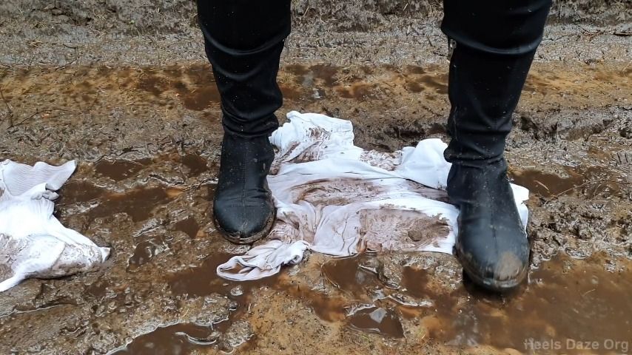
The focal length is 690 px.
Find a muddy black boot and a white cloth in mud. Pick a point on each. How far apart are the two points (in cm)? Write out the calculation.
Muddy black boot: pixel (244, 189), depth ≈ 94.7 cm
White cloth in mud: pixel (350, 197), depth ≈ 103.0 cm
Gap across the image ≈ 14.9 cm
Depth gap = 103.0 - 94.7 = 8.3 cm
Straight-line distance = √(gap across the image² + depth gap²) = √(14.9² + 8.3²) = 17.1 cm
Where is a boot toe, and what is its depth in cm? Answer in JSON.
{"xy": [494, 259], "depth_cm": 85.9}
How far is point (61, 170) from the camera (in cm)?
107.9
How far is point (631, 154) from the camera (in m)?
1.124
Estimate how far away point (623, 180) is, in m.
1.069
